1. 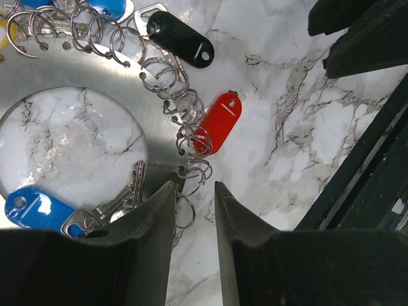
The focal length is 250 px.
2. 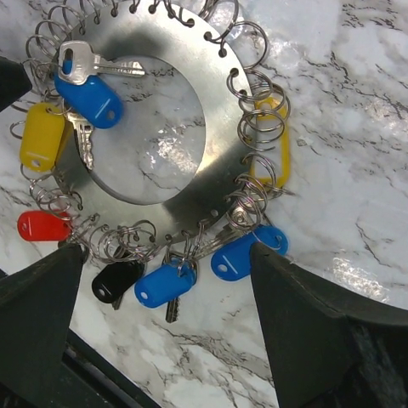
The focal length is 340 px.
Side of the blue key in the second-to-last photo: left.
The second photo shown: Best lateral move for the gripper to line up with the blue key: left.
